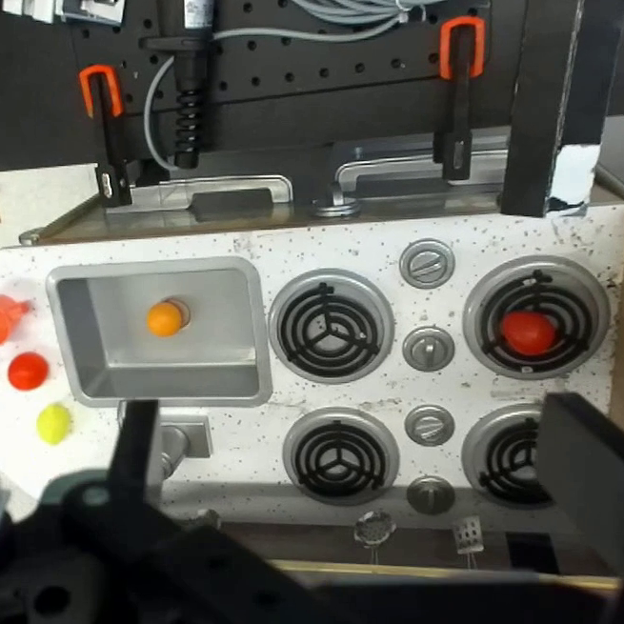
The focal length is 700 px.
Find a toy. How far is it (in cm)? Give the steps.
Location: (528, 332)
Opposite edges: (501, 331), (556, 337)
Span in the image = √((556 - 501)² + (337 - 331)²) = 55 px
True span ≈ 5.2 cm
Depth = focal length × true span / span in the image = 700 × 5.2 / 55 = 66.2 cm
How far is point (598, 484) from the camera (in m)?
0.138
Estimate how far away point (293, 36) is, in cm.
57.0
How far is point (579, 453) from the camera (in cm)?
14.6
